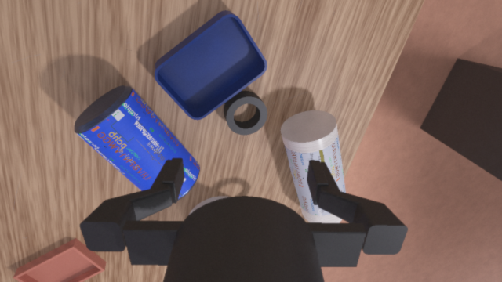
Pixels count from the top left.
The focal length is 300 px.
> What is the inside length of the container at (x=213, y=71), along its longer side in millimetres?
96 mm.
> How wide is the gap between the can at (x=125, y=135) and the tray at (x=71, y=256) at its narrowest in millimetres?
135 mm.
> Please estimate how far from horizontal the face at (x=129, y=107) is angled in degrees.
54°.
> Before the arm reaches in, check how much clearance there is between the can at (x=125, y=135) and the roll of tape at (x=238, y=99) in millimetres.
54 mm.
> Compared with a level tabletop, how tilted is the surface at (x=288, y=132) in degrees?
90°.
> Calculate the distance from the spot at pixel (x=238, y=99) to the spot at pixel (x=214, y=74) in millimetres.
37 mm.
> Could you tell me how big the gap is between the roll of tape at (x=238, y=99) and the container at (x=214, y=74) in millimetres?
9 mm.
